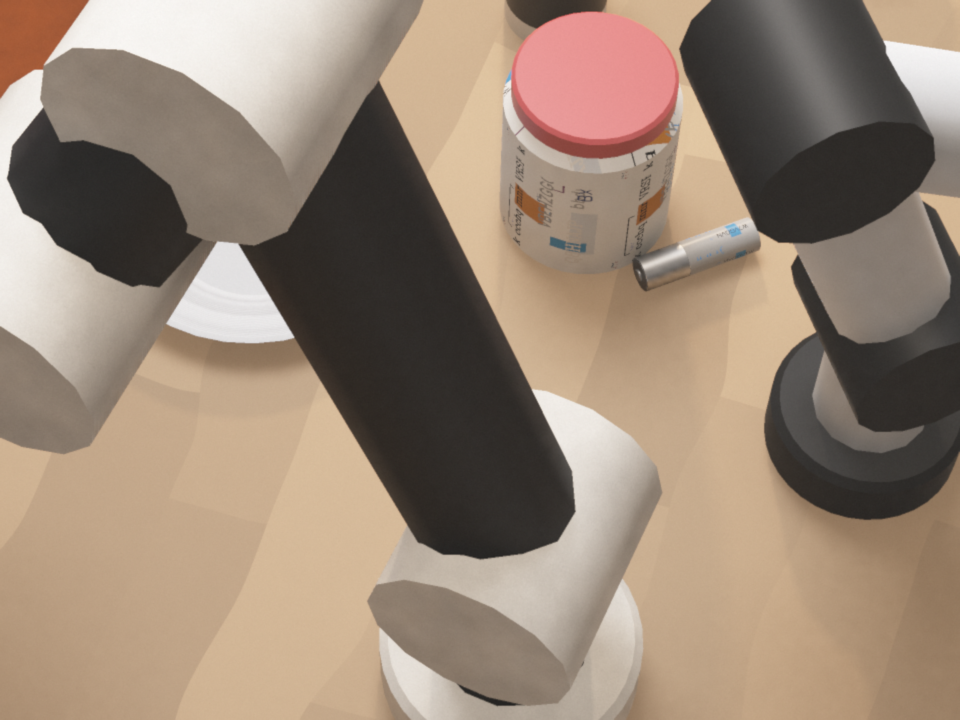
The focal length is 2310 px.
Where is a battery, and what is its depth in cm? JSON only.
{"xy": [696, 254], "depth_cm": 117.6}
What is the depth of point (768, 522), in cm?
111.6
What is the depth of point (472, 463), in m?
0.87
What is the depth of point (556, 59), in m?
1.12
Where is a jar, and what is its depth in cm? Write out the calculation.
Location: (589, 142)
Opposite edges: (586, 273), (596, 12)
Size in pixels = sqrt((596 - 586)^2 + (273 - 12)^2) = 261 px
Actual size: about 13.5 cm
Distance from the camera = focal length * actual size / size in pixels = 2310 * 13.5 / 261 = 119.5 cm
